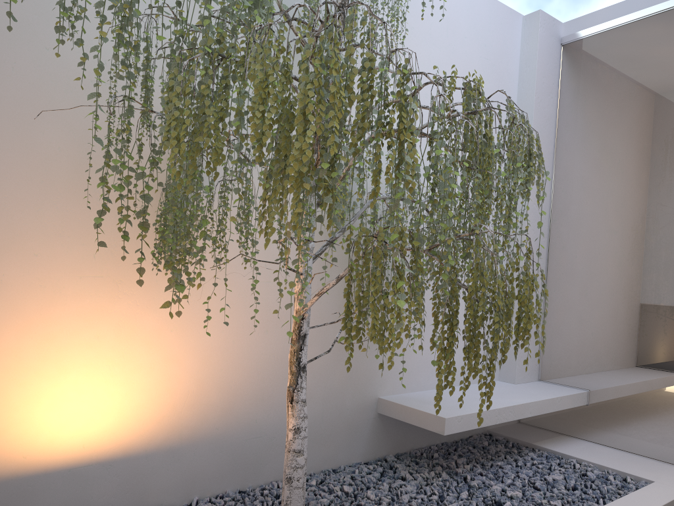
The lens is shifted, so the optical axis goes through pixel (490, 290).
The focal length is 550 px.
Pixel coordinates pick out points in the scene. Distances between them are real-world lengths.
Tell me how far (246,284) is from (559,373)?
8.14 ft

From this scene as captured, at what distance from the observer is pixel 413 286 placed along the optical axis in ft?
6.87

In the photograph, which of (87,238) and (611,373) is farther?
(611,373)

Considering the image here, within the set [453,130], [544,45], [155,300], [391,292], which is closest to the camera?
[391,292]

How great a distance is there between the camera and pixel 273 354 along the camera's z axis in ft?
10.4

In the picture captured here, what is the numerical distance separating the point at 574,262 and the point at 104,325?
3073 mm

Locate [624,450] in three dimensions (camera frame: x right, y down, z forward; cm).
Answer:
(98, 116, 402)

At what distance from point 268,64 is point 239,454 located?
2.22 metres

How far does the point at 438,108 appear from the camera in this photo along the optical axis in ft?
7.04

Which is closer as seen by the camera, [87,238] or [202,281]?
[87,238]

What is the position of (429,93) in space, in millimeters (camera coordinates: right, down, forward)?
(-467, -1367, 3851)

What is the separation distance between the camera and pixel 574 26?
4467mm

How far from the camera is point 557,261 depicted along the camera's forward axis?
178 inches

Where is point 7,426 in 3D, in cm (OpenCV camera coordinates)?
(-204, 58, 234)

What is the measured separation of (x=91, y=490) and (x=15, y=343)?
0.76 m

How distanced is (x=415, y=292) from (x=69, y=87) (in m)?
1.85

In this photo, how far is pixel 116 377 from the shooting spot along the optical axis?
2618 millimetres

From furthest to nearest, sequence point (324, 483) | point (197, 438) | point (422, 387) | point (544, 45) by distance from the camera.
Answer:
1. point (544, 45)
2. point (422, 387)
3. point (324, 483)
4. point (197, 438)

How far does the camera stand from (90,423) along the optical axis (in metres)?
2.55

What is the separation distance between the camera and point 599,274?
423 cm

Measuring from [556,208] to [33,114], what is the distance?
3304 mm

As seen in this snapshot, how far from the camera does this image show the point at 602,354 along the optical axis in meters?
4.18

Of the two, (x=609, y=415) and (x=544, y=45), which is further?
(x=544, y=45)
